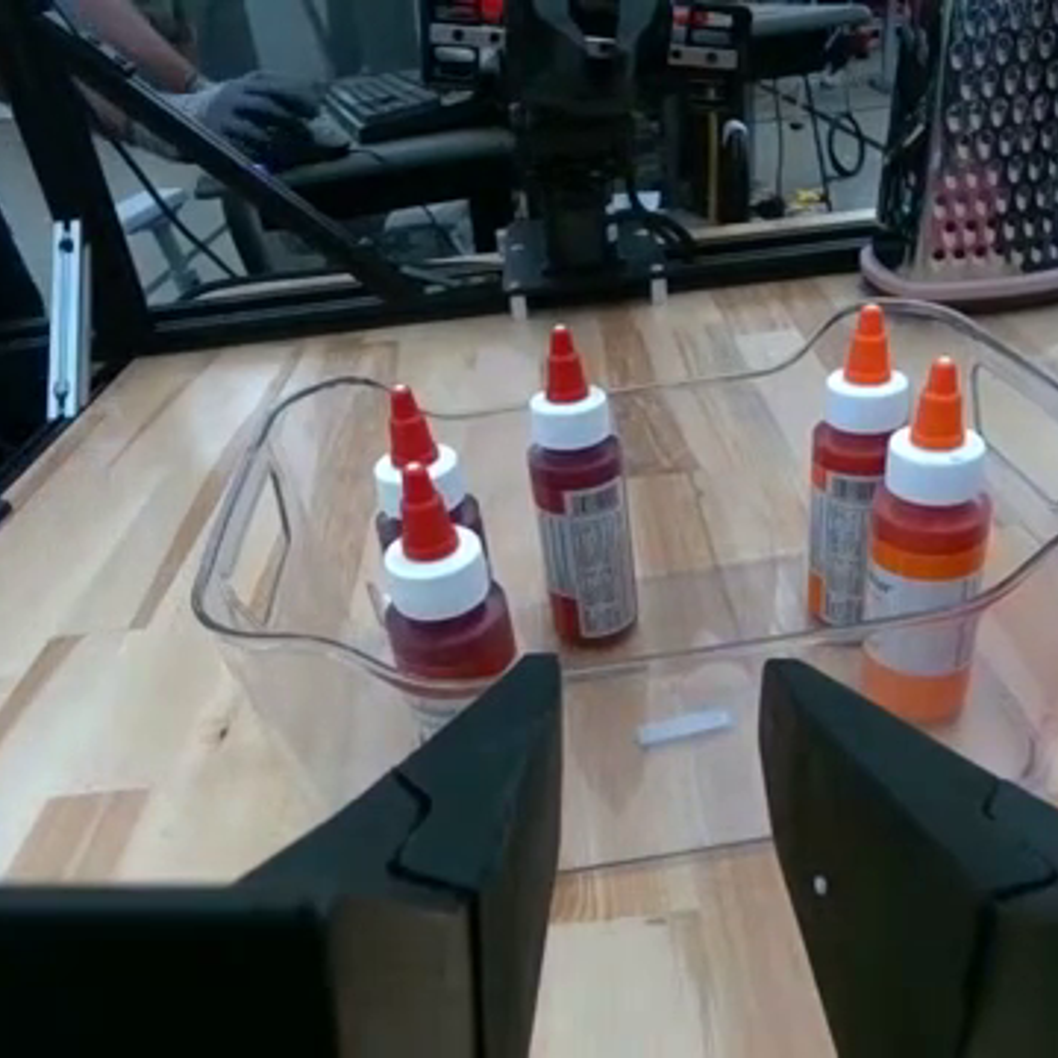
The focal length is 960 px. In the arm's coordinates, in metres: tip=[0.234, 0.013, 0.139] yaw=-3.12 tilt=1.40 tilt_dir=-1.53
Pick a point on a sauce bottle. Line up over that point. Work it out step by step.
Sauce bottle: pixel (577, 456)
Going straight down, the gripper lands: below the image
Offset right in the image ≈ -0.017 m
Offset up in the image ≈ 0.204 m
Image right, in the arm's axes = (cos(yaw), sin(yaw)) = (cos(-3.12), sin(-3.12)) = (-1.000, -0.022)
Image up, in the arm's axes = (-sin(yaw), cos(yaw)) = (0.022, -1.000)
Move = offset right × image right + offset up × image up = -0.017 × (-1.000, -0.022) + 0.204 × (0.022, -1.000) = (0.021, -0.204) m
New position = tip + move = (0.234, 0.013) + (0.021, -0.204) = (0.255, -0.191) m
Distance to move = √(0.021² + (-0.204)²) = 0.205 m
Lined up to begin with (within 0.02 m)? 0.205 ≥ 0.02, so no
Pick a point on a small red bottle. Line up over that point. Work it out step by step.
Small red bottle: pixel (445, 621)
Going straight down, the gripper lands: below the image
Offset right in the image ≈ -0.052 m
Offset up in the image ≈ 0.123 m
Image right, in the arm's axes = (cos(yaw), sin(yaw)) = (cos(-3.12), sin(-3.12)) = (-1.000, -0.022)
Image up, in the arm's axes = (-sin(yaw), cos(yaw)) = (0.022, -1.000)
Move = offset right × image right + offset up × image up = -0.052 × (-1.000, -0.022) + 0.123 × (0.022, -1.000) = (0.055, -0.122) m
New position = tip + move = (0.234, 0.013) + (0.055, -0.122) = (0.289, -0.109) m
Distance to move = √(0.055² + (-0.122)²) = 0.134 m
Lined up to begin with (within 0.02 m)? 0.134 ≥ 0.02, so no
